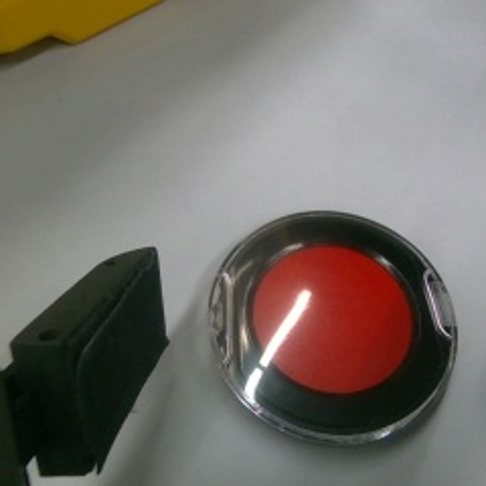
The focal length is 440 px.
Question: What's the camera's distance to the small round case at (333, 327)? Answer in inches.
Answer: It's roughly 4.4 in from the lens.

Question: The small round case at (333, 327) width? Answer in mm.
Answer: It measures about 63 mm.

